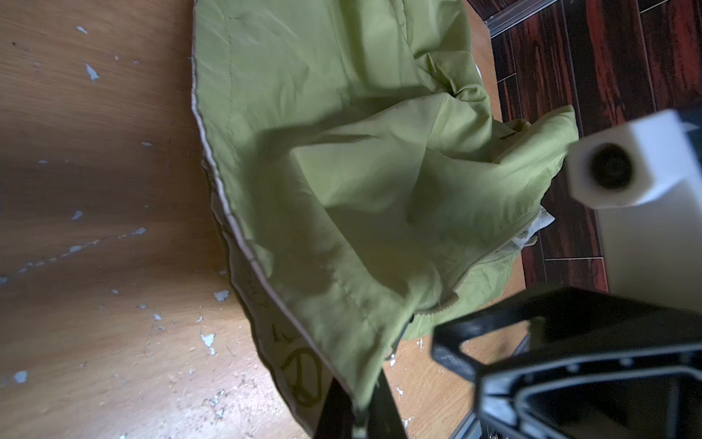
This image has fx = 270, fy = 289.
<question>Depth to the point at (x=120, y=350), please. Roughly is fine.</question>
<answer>about 5 inches</answer>
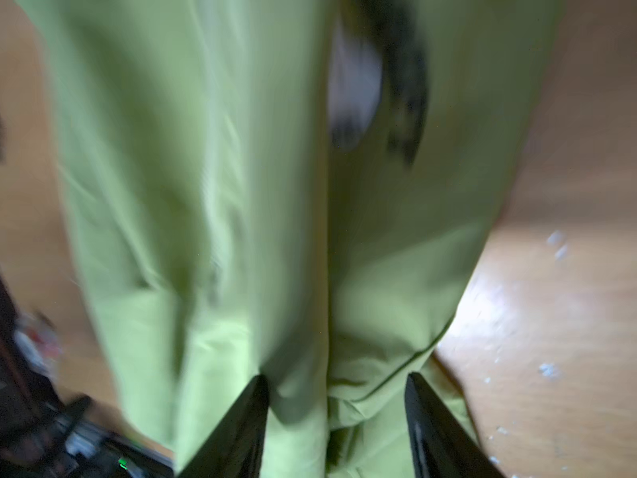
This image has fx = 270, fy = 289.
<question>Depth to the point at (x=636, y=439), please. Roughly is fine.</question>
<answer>about 5 inches</answer>
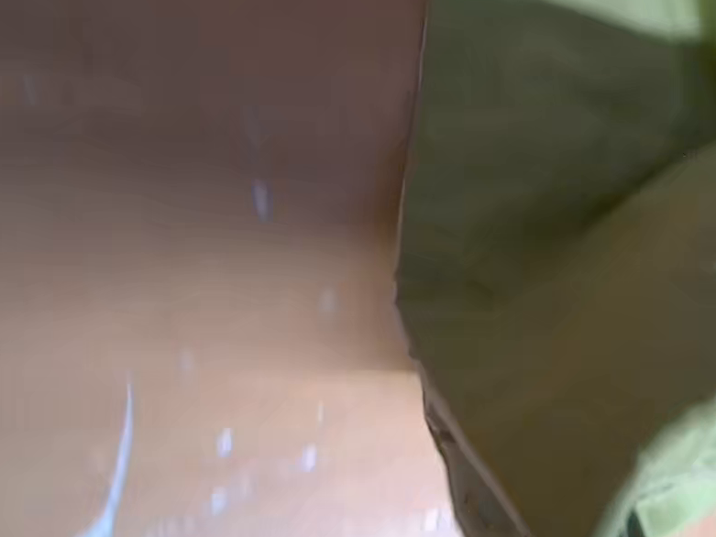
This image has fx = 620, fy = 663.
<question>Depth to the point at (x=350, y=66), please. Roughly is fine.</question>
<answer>about 9 inches</answer>
